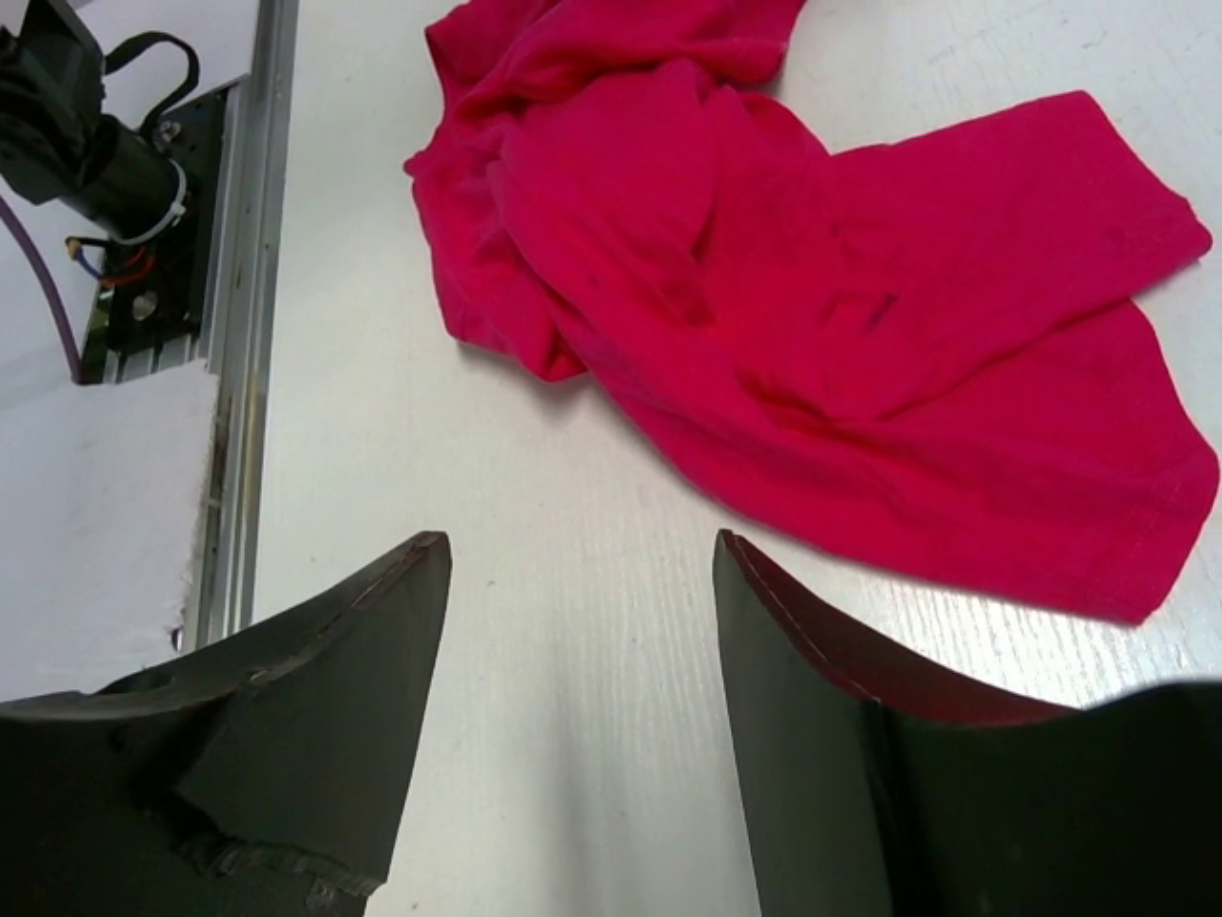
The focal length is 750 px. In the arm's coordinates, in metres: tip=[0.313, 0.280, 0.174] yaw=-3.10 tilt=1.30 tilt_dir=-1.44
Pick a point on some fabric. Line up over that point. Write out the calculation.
Fabric: at (888, 348)
Going straight down, the gripper lands at: (721, 663)
Error right in the image ≈ 0.076 m
Error up in the image ≈ 0.121 m
Image right, in the arm's axes = (cos(yaw), sin(yaw)) = (cos(-3.10), sin(-3.10)) = (-0.999, -0.042)
Image up, in the arm's axes = (-sin(yaw), cos(yaw)) = (0.042, -0.999)
Move = error right × image right + error up × image up = 0.076 × (-0.999, -0.042) + 0.121 × (0.042, -0.999) = (-0.071, -0.124) m
Target = tip + move = (0.313, 0.280) + (-0.071, -0.124) = (0.242, 0.156) m
Distance to move = √((-0.071)² + (-0.124)²) = 0.143 m
Lined up to begin with (within 0.02 m)? 0.143 ≥ 0.02, so no
